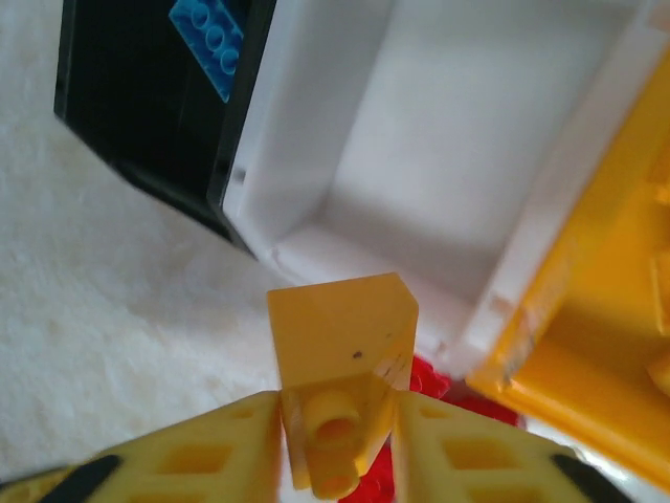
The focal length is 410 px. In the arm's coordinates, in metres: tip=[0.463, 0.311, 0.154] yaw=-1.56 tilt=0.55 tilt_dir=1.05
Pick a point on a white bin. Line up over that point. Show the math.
White bin: at (440, 158)
Where the gripper would land: (337, 411)
Error right in the picture ≈ -0.013 m (measured in the arm's xy plane; from this camera angle, the point appears right of the landing spot)
Error up in the picture ≈ 0.061 m
Picture right, in the arm's axes = (cos(yaw), sin(yaw)) = (cos(-1.56), sin(-1.56)) = (0.011, -1.000)
Picture up, in the arm's axes = (-sin(yaw), cos(yaw)) = (1.000, 0.011)
Move = error right · picture right + error up · picture up = -0.013 · (0.011, -1.000) + 0.061 · (1.000, 0.011) = (0.061, 0.014) m
New position = tip + move = (0.463, 0.311) + (0.061, 0.014) = (0.524, 0.325) m
Distance to move = √(0.061² + 0.014²) = 0.063 m
Lined up to begin with (within 0.02 m)? 0.063 ≥ 0.02, so no
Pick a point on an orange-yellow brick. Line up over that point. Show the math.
Orange-yellow brick: at (339, 330)
Where the gripper would land: (337, 411)
Error right in the picture ≈ 0.002 m
Error up in the picture ≈ 0.020 m
Picture right, in the arm's axes = (cos(yaw), sin(yaw)) = (cos(-1.56), sin(-1.56)) = (0.011, -1.000)
Picture up, in the arm's axes = (-sin(yaw), cos(yaw)) = (1.000, 0.011)
Move = error right · picture right + error up · picture up = 0.002 · (0.011, -1.000) + 0.020 · (1.000, 0.011) = (0.020, -0.002) m
New position = tip + move = (0.463, 0.311) + (0.020, -0.002) = (0.483, 0.309) m
Distance to move = √(0.020² + (-0.002)²) = 0.02010 m
Lined up to begin with (within 0.02 m)? 0.02010 ≥ 0.02, so no
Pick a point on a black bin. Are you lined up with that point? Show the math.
Black bin: at (125, 94)
Where the gripper would land: (337, 411)
Error right in the picture ≈ -0.186 m
Error up in the picture ≈ 0.100 m
Picture right, in the arm's axes = (cos(yaw), sin(yaw)) = (cos(-1.56), sin(-1.56)) = (0.011, -1.000)
Picture up, in the arm's axes = (-sin(yaw), cos(yaw)) = (1.000, 0.011)
Move = error right · picture right + error up · picture up = -0.186 · (0.011, -1.000) + 0.100 · (1.000, 0.011) = (0.098, 0.187) m
New position = tip + move = (0.463, 0.311) + (0.098, 0.187) = (0.561, 0.498) m
Distance to move = √(0.098² + 0.187²) = 0.211 m
Lined up (within 0.02 m)? 0.211 ≥ 0.02, so no
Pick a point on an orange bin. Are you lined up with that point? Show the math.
Orange bin: at (587, 346)
Where the gripper would land: (337, 411)
Error right in the picture ≈ 0.061 m
Error up in the picture ≈ -0.027 m (measured in the arm's xy plane; from this camera angle, the point appears above the landing spot)
Picture right, in the arm's axes = (cos(yaw), sin(yaw)) = (cos(-1.56), sin(-1.56)) = (0.011, -1.000)
Picture up, in the arm's axes = (-sin(yaw), cos(yaw)) = (1.000, 0.011)
Move = error right · picture right + error up · picture up = 0.061 · (0.011, -1.000) + (-0.027) · (1.000, 0.011) = (-0.026, -0.061) m
New position = tip + move = (0.463, 0.311) + (-0.026, -0.061) = (0.437, 0.250) m
Distance to move = √((-0.026)² + (-0.061)²) = 0.066 m
Lined up (within 0.02 m)? 0.066 ≥ 0.02, so no
